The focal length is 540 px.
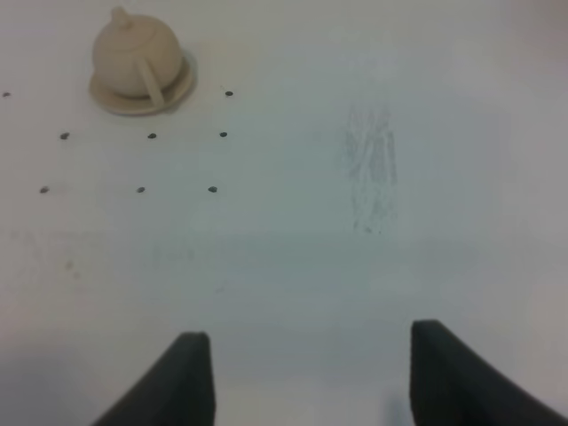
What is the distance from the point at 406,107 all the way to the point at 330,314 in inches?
9.50

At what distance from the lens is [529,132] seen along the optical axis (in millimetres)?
516

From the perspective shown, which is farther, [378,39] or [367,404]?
[378,39]

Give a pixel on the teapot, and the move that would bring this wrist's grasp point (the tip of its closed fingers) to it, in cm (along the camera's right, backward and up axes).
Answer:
(136, 59), offset (-14.3, -39.0, 17.4)

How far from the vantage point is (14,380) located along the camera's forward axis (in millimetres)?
384

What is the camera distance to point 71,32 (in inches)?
24.56

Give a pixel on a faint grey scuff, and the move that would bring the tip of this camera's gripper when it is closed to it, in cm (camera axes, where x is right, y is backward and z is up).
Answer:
(372, 169), offset (7.6, -37.2, 7.0)

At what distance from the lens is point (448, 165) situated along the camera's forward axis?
493 millimetres

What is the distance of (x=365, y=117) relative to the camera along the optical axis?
1.751ft

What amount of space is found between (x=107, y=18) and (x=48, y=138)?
0.19 metres

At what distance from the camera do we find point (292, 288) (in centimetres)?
42.1

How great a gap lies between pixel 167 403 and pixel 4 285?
0.40 m

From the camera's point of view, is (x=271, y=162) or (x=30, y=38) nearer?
(x=271, y=162)

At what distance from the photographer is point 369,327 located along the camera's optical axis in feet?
1.31

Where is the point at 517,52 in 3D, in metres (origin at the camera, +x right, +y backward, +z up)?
(0.250, -0.589, 0.174)

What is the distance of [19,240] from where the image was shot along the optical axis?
45.4cm

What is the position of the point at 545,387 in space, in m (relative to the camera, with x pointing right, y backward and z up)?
(0.176, -0.370, -0.117)

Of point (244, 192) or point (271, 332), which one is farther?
point (244, 192)

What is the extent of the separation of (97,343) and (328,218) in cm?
20.7
